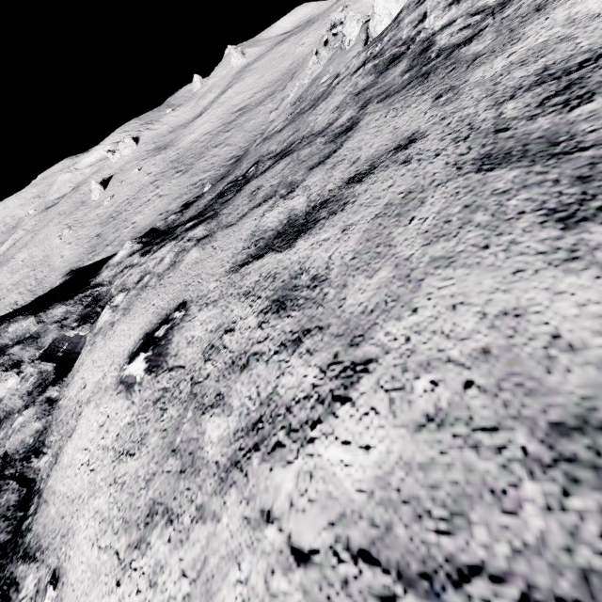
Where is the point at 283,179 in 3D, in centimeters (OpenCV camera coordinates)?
(-22, -153, 378)

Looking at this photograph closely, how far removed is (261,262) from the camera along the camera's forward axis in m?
2.55

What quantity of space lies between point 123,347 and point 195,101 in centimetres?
8044

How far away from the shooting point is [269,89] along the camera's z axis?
42719mm

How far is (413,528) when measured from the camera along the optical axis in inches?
35.9

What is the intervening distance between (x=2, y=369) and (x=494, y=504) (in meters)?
6.25

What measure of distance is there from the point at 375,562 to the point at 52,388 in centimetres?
449

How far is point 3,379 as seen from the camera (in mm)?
4395

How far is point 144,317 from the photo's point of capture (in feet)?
11.1

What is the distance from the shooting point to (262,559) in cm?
115

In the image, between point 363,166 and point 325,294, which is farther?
point 363,166

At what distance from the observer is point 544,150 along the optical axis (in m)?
1.48

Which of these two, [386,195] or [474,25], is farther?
[474,25]

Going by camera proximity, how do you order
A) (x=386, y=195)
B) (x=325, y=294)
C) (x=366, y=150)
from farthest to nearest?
(x=366, y=150)
(x=386, y=195)
(x=325, y=294)

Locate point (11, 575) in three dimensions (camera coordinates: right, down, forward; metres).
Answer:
(-2.14, 2.03, 2.23)

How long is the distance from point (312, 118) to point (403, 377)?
5340mm

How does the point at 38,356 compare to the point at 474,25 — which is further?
the point at 38,356

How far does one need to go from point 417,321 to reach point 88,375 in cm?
363

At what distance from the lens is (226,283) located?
275 cm

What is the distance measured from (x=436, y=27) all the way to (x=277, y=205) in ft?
11.1

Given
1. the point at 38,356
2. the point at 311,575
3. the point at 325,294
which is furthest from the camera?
the point at 38,356

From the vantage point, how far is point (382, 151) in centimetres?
257

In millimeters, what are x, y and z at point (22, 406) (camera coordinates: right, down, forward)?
(-3627, 1376, 3914)
